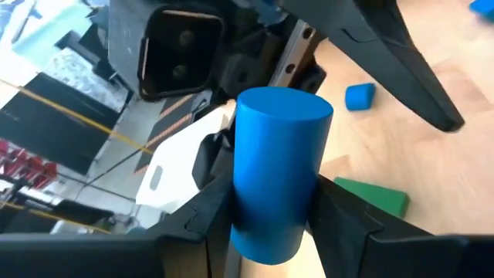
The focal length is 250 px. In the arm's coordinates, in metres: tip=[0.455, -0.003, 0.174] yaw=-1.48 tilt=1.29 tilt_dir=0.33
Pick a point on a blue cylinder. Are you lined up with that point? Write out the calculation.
Blue cylinder: at (283, 115)
Spot straight below the gripper: below the image
Error right in the image ≈ 0.028 m
Error up in the image ≈ -0.011 m, ignoring height (the point only appears above the landing spot because of the viewpoint)
Image right, in the arm's axes = (cos(yaw), sin(yaw)) = (cos(-1.48), sin(-1.48)) = (0.091, -0.996)
Image up, in the arm's axes = (-sin(yaw), cos(yaw)) = (0.996, 0.091)
Move = error right · image right + error up · image up = 0.028 · (0.091, -0.996) + (-0.011) · (0.996, 0.091) = (-0.008, -0.029) m
New position = tip + move = (0.455, -0.003) + (-0.008, -0.029) = (0.447, -0.032) m
Length of the move = √((-0.008)² + (-0.029)²) = 0.030 m
Lined up (within 0.02 m)? 0.030 ≥ 0.02, so no
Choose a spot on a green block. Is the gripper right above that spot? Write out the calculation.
Green block: at (388, 199)
Spot straight below the gripper: below the image
Error right in the image ≈ 0.026 m
Error up in the image ≈ 0.071 m
Image right, in the arm's axes = (cos(yaw), sin(yaw)) = (cos(-1.48), sin(-1.48)) = (0.091, -0.996)
Image up, in the arm's axes = (-sin(yaw), cos(yaw)) = (0.996, 0.091)
Move = error right · image right + error up · image up = 0.026 · (0.091, -0.996) + 0.071 · (0.996, 0.091) = (0.073, -0.019) m
New position = tip + move = (0.455, -0.003) + (0.073, -0.019) = (0.528, -0.022) m
Length of the move = √(0.073² + (-0.019)²) = 0.075 m
Lined up (within 0.02 m)? 0.075 ≥ 0.02, so no
